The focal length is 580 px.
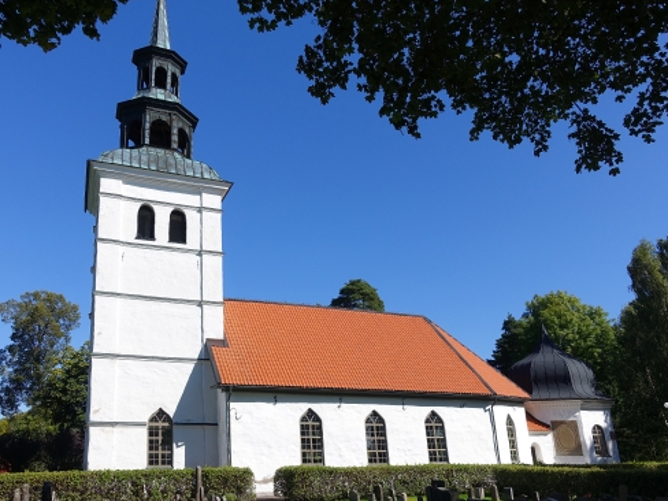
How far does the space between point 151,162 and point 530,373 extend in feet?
64.7

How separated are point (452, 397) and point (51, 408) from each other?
24269mm

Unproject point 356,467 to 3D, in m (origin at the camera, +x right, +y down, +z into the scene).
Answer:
(0.75, 7.34, 19.65)

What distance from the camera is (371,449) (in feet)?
70.8

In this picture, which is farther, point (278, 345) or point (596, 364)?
point (596, 364)

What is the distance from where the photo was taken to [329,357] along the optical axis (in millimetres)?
23127

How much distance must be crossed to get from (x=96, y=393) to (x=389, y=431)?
1065cm

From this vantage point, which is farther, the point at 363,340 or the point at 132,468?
the point at 363,340

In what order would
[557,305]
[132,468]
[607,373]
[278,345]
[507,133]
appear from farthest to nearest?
1. [557,305]
2. [607,373]
3. [278,345]
4. [132,468]
5. [507,133]

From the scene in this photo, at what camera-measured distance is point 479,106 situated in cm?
789

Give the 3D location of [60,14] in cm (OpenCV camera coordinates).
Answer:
(-304, -262, 637)

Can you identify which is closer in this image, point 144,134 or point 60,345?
point 144,134

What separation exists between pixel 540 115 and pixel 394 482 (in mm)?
15396

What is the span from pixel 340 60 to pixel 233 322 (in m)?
17.3

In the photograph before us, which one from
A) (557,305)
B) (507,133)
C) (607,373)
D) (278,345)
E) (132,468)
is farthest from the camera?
(557,305)

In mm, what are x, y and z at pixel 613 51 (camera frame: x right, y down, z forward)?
(3278, -2336, 6894)

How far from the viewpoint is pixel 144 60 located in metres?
24.2

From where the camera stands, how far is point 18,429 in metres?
38.2

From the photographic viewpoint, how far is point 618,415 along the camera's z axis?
35149mm

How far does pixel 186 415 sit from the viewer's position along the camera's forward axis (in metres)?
20.3

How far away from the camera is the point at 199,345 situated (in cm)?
2153

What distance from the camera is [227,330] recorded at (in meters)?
22.8

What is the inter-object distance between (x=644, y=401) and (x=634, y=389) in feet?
2.42
